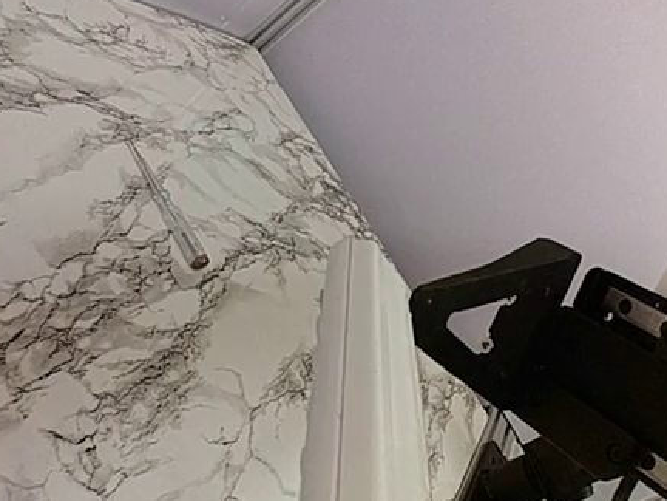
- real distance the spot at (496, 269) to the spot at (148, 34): 556 millimetres
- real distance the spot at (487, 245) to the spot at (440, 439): 307 millimetres
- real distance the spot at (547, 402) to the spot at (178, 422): 228 millimetres
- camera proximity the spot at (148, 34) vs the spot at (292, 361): The spot at (292, 361)
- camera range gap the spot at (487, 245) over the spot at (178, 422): 435 millimetres
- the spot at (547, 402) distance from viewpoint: 176 millimetres
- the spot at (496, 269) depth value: 159 millimetres
